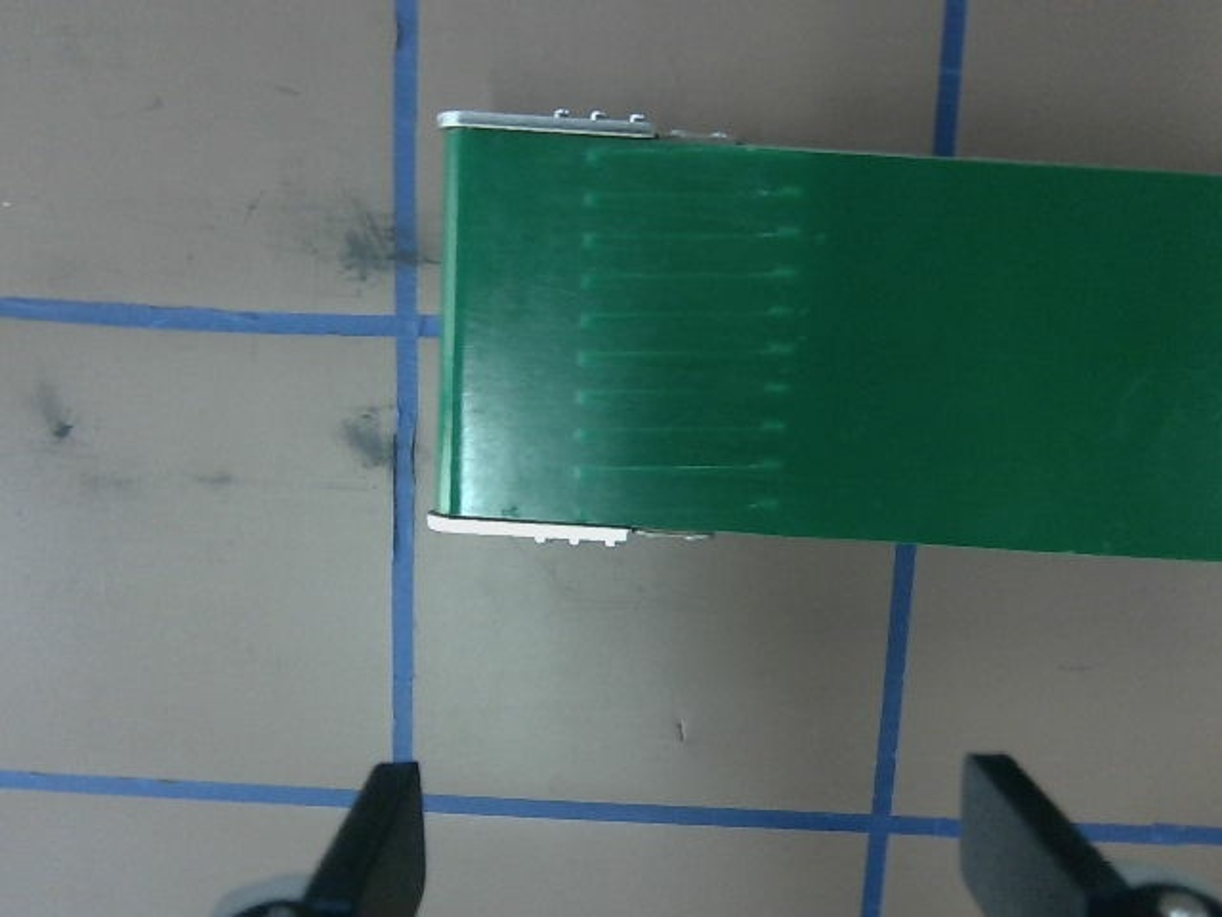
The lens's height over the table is 41.3 centimetres.
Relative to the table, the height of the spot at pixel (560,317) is 6.9 centimetres.
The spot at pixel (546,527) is 7.3 centimetres above the table.
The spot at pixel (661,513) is 7.3 centimetres above the table.
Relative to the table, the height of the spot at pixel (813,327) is 6.8 centimetres.
